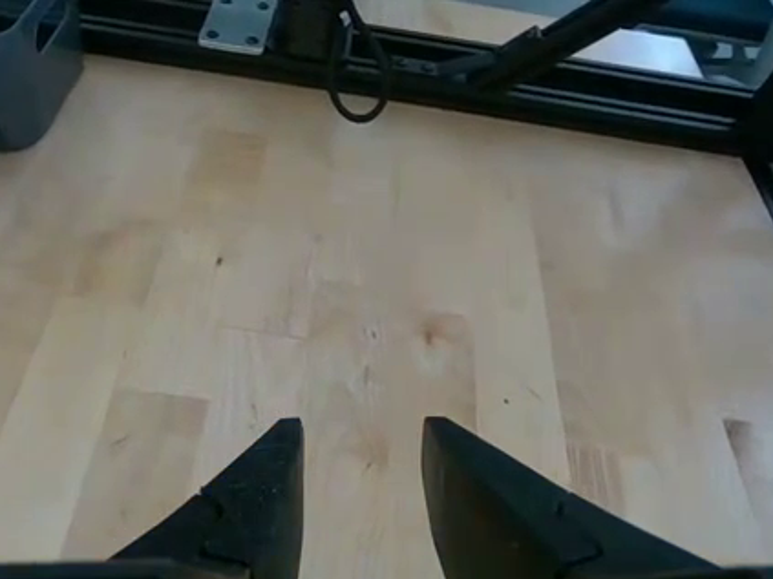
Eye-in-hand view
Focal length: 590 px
The dark grey bin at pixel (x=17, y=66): how do the jaws need to move on all three axes to get there? Report lengths in cm.
Answer:
left: 18.2 centimetres, then up: 8.6 centimetres, then forward: 28.6 centimetres
